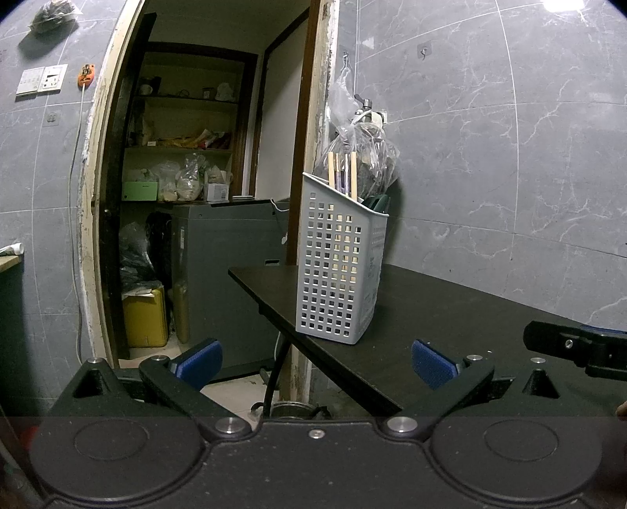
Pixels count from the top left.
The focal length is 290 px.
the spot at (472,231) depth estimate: 0.631 m
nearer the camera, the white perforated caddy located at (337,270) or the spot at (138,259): the white perforated caddy located at (337,270)
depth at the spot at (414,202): 0.775 m
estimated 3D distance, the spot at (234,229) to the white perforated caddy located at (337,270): 1.036 m
